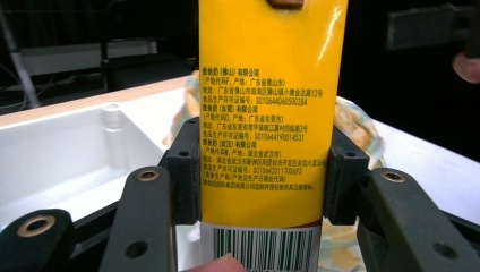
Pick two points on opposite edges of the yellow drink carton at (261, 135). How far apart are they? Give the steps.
True size ≈ 4.3 cm
Opposite edges: (200, 135), (331, 135)
Apparent size = 331 − 200 = 131 px
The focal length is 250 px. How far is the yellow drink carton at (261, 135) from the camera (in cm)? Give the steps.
Distance = focal length × true size ÷ apparent size = 250 × 4.3 ÷ 131 = 8.2 cm
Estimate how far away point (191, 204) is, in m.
0.078
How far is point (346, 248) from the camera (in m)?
0.188
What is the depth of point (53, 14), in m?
1.558
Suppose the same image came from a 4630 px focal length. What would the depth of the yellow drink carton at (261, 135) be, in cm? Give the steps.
Distance = focal length × true size ÷ apparent size = 4630 × 4.3 ÷ 131 = 152.0 cm
